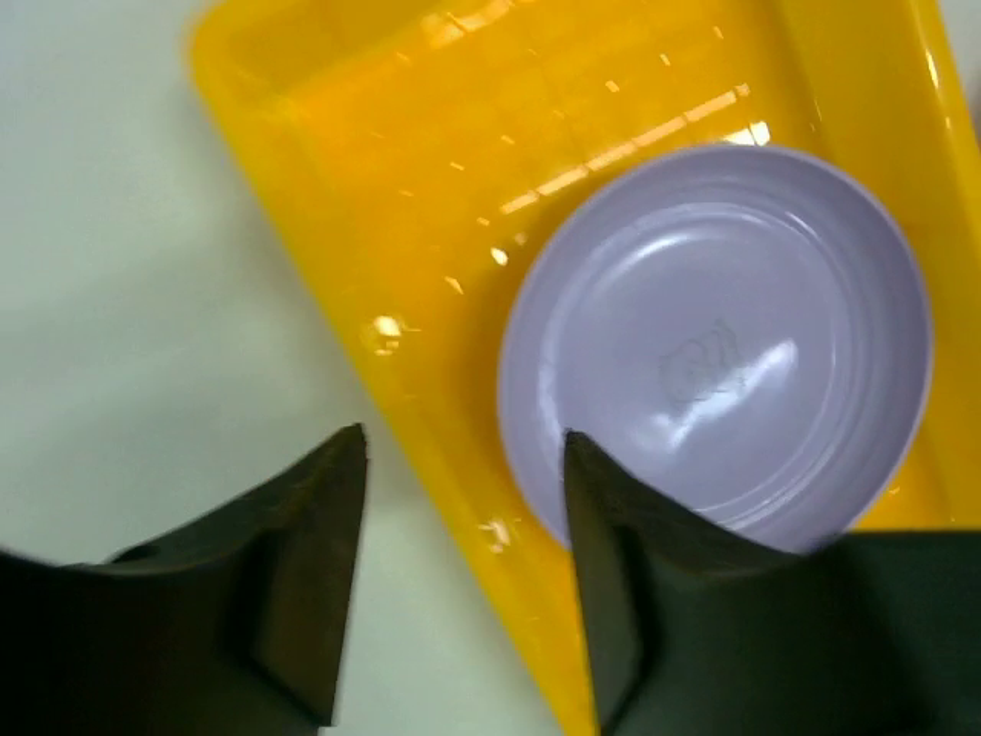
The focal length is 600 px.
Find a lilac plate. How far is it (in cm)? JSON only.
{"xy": [721, 321], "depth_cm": 26.4}
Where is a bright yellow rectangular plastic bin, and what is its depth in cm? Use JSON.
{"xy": [417, 138], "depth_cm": 26.4}
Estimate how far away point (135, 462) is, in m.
0.287
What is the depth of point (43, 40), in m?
0.248
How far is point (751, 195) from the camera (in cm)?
24.8
